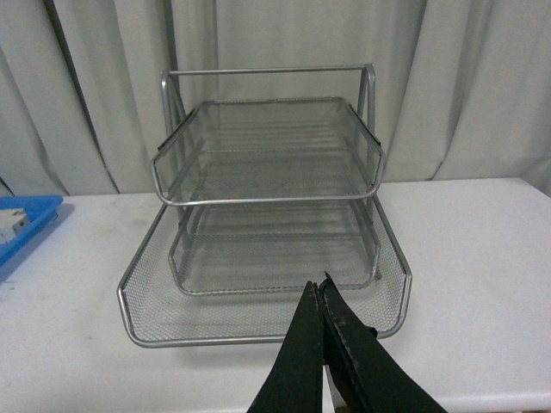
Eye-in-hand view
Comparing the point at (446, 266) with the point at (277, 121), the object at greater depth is the point at (277, 121).
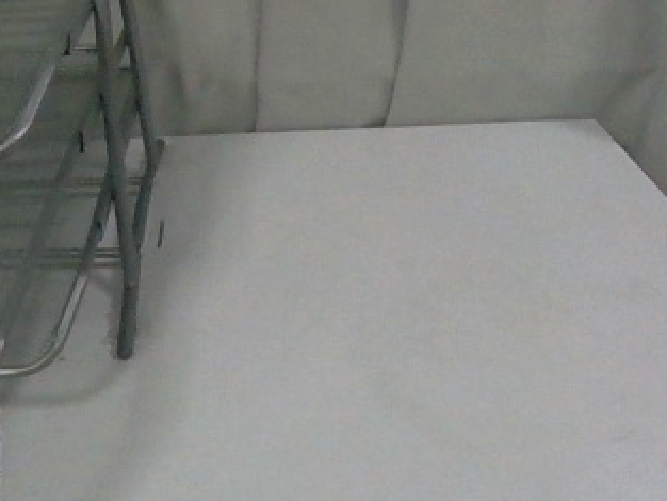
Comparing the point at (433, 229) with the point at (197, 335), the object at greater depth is the point at (433, 229).
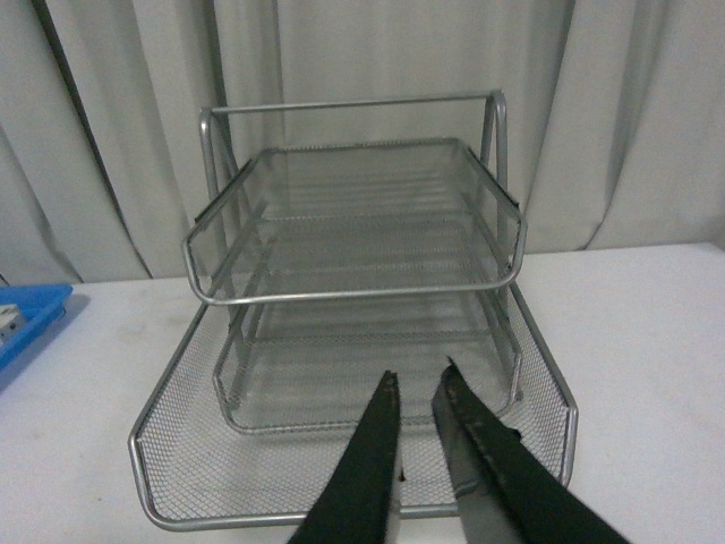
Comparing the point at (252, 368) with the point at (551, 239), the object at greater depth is the point at (551, 239).
